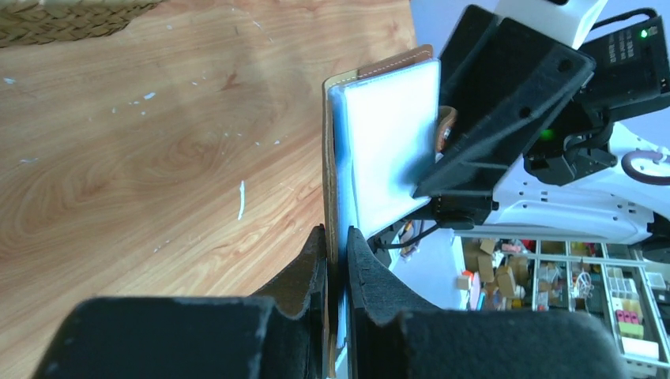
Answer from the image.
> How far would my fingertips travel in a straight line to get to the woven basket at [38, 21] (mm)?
159mm
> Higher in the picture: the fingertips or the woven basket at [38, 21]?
the woven basket at [38, 21]
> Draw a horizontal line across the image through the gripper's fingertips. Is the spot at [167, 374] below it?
yes
